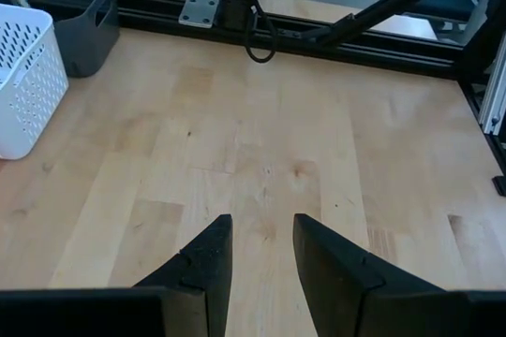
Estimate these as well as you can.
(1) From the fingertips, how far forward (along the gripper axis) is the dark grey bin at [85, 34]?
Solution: 286 mm more.
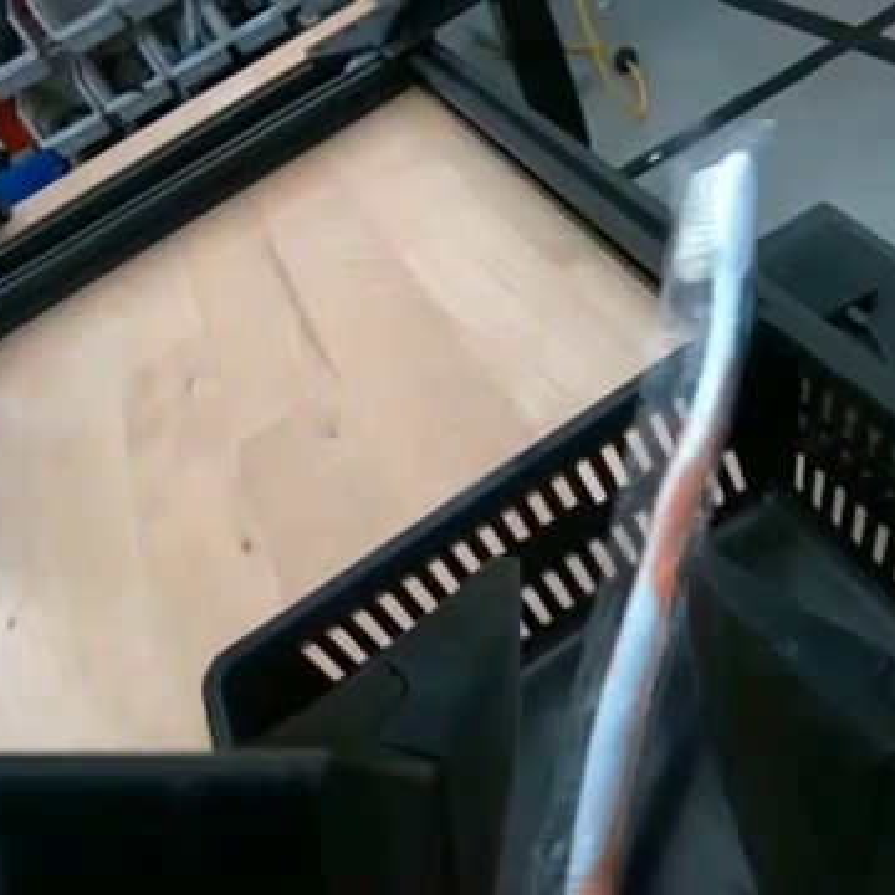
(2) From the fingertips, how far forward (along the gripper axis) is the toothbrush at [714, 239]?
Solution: 88 mm more.
